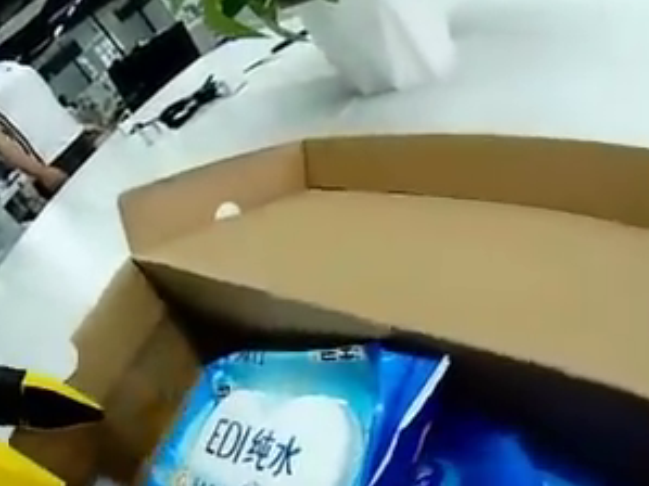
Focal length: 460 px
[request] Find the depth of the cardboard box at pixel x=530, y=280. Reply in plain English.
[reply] Around 14 cm.
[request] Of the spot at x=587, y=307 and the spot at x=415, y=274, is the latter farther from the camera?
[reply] yes
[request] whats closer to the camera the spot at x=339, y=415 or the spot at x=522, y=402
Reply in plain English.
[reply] The closer one is the spot at x=522, y=402.
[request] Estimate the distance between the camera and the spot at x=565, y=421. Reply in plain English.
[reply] That's 10 cm.
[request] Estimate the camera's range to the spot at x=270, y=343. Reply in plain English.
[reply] I'd estimate 20 cm.
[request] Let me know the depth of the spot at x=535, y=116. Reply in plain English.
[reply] Close to 32 cm.
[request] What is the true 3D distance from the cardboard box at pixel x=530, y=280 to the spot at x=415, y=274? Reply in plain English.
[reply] Straight line: 4 cm.
